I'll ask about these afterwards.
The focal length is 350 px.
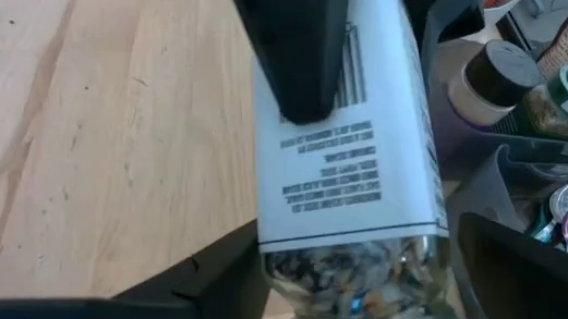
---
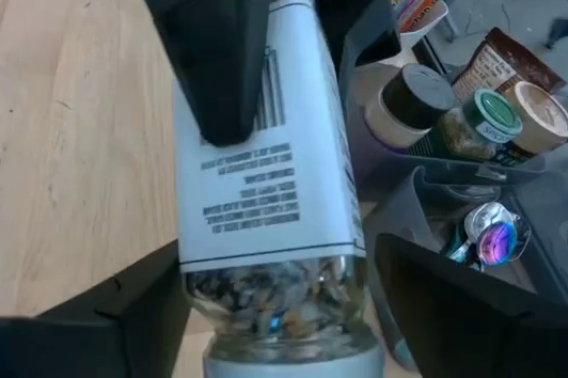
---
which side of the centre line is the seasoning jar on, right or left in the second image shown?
right

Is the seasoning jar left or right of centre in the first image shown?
right

